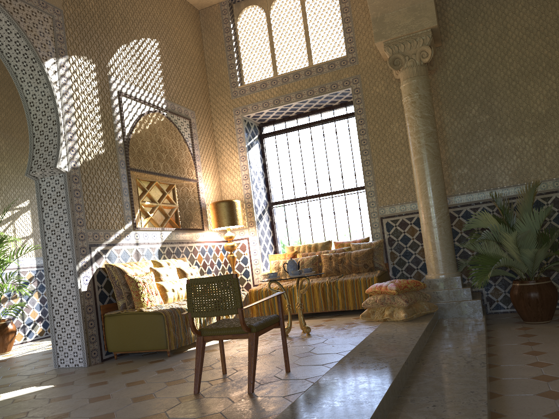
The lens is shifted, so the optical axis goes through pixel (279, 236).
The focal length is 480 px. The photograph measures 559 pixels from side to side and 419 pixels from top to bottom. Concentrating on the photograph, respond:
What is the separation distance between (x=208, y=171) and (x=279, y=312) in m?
6.99

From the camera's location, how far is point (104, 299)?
8.12m

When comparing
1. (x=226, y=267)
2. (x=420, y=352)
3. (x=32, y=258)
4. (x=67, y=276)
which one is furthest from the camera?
(x=32, y=258)

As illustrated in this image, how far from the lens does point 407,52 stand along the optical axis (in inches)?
377

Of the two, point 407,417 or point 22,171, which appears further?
point 22,171

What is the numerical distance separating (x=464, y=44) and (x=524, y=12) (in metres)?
1.20

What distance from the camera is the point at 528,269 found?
8.17 metres

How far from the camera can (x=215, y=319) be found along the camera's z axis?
869 centimetres

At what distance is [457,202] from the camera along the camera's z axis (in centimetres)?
1014

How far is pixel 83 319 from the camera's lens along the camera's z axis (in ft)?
24.9

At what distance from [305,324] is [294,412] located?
155 inches

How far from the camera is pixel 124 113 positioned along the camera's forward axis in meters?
9.25

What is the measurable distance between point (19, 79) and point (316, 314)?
713 centimetres

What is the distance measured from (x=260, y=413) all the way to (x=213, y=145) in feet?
29.9

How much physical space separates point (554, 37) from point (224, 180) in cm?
774

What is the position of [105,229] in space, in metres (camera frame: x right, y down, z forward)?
(-3.01, -0.12, 8.37)

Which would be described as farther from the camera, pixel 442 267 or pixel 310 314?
pixel 310 314

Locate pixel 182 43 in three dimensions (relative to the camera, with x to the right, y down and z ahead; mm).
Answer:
(-2323, -4619, 11587)

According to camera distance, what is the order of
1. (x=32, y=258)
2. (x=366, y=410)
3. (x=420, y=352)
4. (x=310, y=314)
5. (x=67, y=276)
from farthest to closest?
(x=32, y=258)
(x=310, y=314)
(x=67, y=276)
(x=420, y=352)
(x=366, y=410)

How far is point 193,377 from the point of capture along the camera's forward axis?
19.3 feet

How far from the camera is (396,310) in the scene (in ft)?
27.0

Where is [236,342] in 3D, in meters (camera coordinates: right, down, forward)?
(-0.73, 1.79, 8.16)
